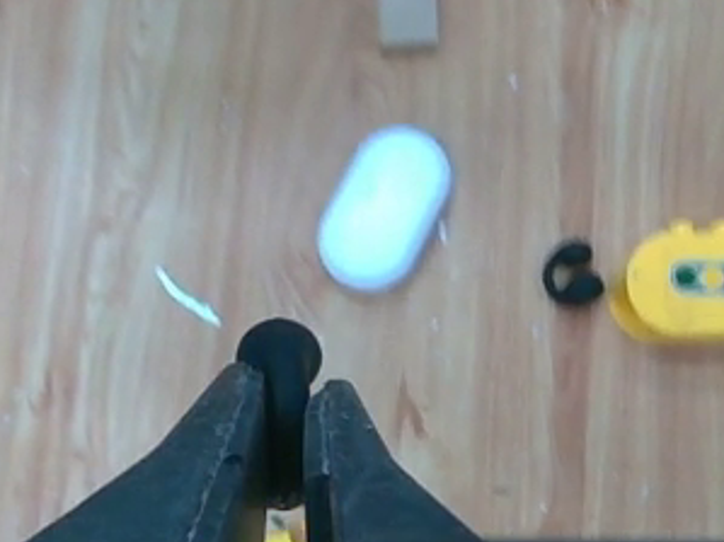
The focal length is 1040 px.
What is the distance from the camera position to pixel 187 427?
0.401 ft

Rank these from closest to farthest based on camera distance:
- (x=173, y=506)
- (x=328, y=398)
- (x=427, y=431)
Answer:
(x=173, y=506) → (x=328, y=398) → (x=427, y=431)

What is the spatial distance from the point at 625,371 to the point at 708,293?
47 millimetres

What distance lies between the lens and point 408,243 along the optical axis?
0.402 metres

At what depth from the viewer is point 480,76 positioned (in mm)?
435

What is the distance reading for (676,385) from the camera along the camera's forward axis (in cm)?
41.6

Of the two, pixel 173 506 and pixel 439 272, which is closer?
pixel 173 506

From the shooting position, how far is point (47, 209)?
0.422 m

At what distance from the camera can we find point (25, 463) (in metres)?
0.405

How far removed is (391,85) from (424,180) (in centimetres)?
5.3

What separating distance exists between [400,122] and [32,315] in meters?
0.169

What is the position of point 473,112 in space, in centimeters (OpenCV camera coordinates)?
(4.6, -6.6, 43.2)

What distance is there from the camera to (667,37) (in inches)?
17.32

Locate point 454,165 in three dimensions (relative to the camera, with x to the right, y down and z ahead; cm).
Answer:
(3.8, -4.3, 42.8)

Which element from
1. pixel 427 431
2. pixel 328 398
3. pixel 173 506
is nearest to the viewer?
pixel 173 506

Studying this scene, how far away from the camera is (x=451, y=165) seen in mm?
428

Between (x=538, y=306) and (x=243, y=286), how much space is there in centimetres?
11.9

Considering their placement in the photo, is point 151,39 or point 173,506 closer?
point 173,506

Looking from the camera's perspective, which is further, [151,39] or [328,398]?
[151,39]

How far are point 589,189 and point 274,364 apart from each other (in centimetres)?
30.4

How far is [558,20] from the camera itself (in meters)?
0.440

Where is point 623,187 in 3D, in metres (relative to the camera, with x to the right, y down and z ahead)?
(0.107, -0.034, 0.429)

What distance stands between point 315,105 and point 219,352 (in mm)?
109
